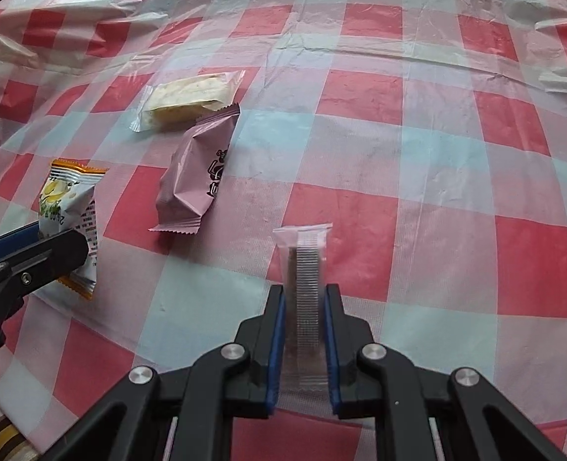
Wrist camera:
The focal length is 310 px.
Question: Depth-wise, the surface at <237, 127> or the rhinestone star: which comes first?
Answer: not in view

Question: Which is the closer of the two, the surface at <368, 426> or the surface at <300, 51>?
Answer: the surface at <368, 426>

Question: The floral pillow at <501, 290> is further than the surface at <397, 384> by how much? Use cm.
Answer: not visible

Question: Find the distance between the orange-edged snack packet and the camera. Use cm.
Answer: 12.2cm

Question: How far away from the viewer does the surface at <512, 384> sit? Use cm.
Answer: 9.6cm

